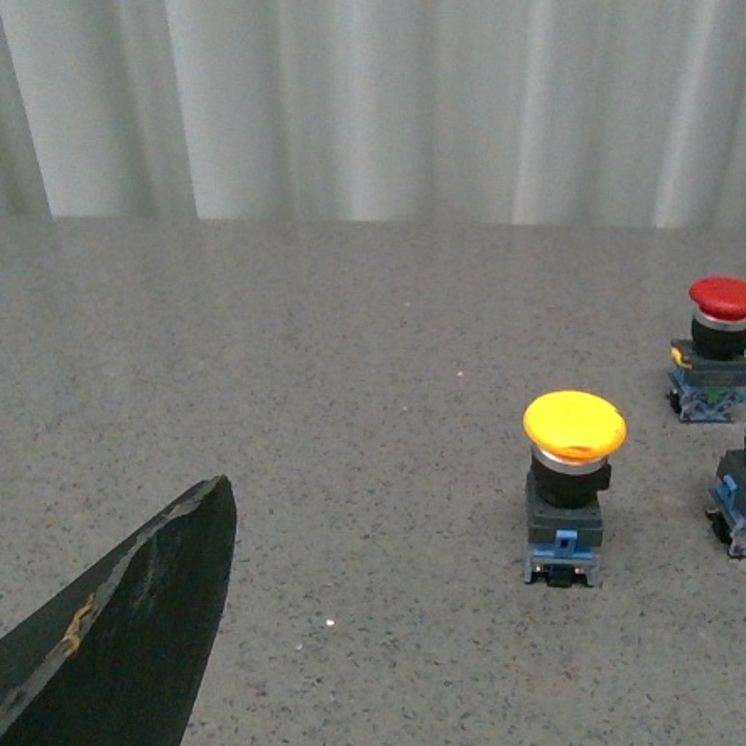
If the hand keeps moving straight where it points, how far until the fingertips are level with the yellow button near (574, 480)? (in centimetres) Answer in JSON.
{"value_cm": 11.6}

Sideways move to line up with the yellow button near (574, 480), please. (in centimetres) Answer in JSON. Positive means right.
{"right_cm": 4.2}

